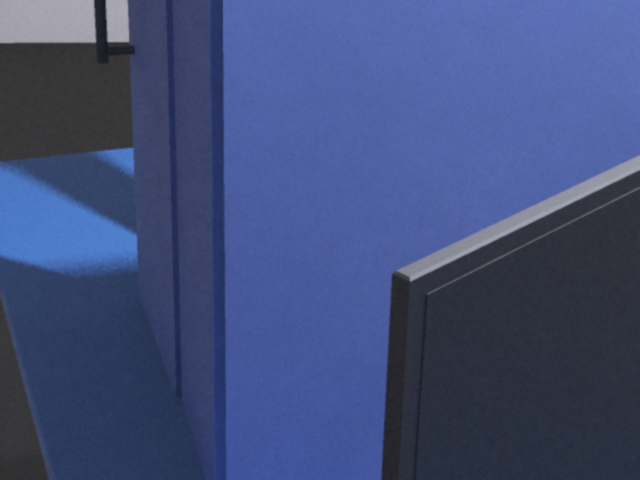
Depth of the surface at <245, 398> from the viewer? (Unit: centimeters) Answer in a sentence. Looking through the camera, the surface at <245, 398> is about 112.6 cm away.
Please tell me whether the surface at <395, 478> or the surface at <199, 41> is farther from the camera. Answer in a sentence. Checking the surface at <395, 478> against the surface at <199, 41>, the farther from the camera turns out to be the surface at <199, 41>.
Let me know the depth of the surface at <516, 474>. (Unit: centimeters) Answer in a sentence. The depth of the surface at <516, 474> is 56.7 cm.
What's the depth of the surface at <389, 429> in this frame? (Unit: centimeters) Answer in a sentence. The estimated depth of the surface at <389, 429> from the camera is 50.0 cm.
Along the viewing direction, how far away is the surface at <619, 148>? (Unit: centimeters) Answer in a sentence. The estimated depth of the surface at <619, 148> from the camera is 111.0 cm.
